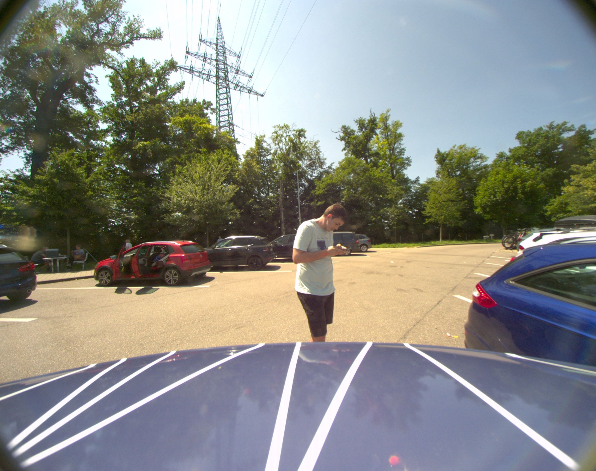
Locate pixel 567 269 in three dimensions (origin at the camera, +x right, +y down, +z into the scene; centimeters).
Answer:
(188, 22, 147)

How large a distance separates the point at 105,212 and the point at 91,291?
8343 millimetres

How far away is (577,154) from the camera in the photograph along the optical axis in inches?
1715

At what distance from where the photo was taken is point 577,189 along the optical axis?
582 inches

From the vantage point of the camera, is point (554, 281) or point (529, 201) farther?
point (529, 201)

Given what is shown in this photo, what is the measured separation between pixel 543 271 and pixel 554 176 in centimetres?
7355

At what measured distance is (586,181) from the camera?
1383 cm

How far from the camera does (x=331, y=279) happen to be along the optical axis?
6.70 feet

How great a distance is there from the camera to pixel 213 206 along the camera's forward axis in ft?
53.6

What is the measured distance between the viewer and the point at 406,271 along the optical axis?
8938 millimetres

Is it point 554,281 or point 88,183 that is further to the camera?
point 88,183

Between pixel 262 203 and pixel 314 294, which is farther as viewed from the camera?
pixel 262 203

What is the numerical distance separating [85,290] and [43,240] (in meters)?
14.7

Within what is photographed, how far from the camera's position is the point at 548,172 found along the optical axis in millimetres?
43787

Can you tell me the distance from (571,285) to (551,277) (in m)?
0.12

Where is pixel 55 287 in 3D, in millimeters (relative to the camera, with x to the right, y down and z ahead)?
(-9055, 1856, 7770)

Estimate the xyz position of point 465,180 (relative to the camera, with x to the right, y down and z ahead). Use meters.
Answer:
(31.51, -10.80, 39.73)

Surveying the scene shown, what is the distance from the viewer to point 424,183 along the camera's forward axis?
138 feet

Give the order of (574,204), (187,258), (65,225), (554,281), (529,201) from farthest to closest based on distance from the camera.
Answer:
(529,201) → (574,204) → (65,225) → (187,258) → (554,281)

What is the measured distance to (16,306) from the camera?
5.58 m

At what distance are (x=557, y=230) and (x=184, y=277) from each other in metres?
13.4

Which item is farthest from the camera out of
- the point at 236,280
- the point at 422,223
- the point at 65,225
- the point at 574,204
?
the point at 422,223

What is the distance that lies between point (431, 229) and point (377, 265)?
29.5 metres
